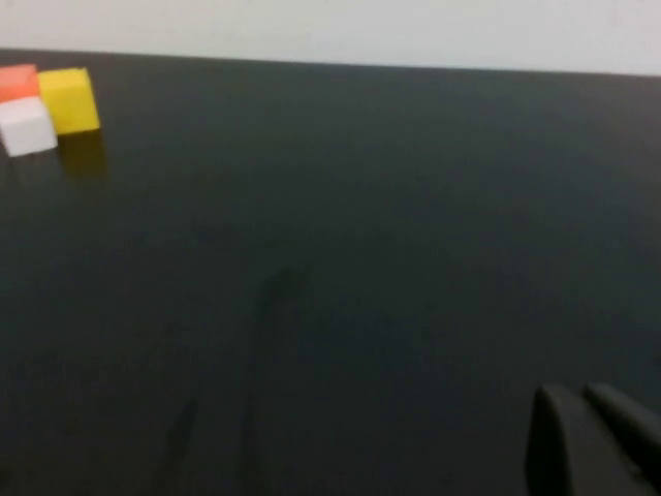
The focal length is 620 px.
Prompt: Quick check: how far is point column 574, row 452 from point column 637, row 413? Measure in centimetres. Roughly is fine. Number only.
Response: 2

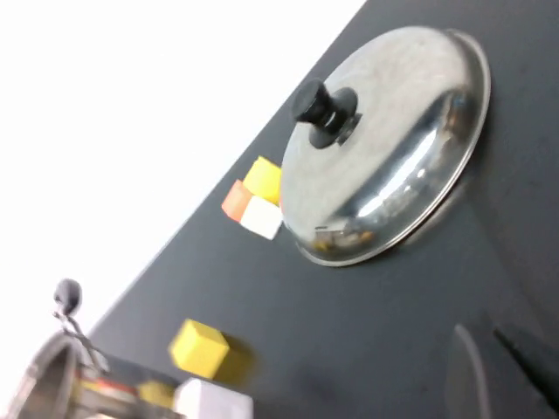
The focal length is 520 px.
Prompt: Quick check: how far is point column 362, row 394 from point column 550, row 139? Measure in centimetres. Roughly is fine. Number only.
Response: 16

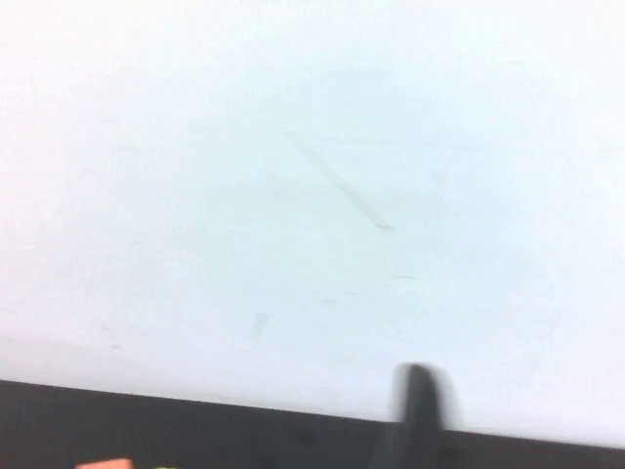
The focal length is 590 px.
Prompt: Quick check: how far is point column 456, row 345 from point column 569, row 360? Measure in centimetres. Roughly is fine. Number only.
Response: 9

